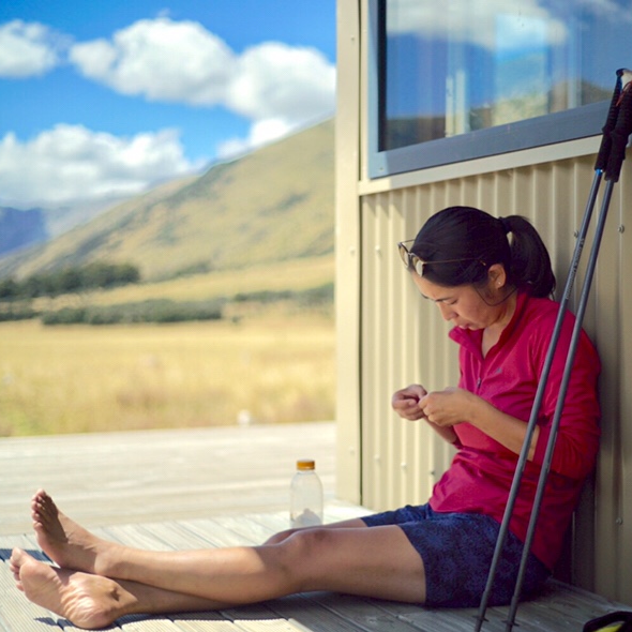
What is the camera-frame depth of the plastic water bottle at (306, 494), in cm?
348.2
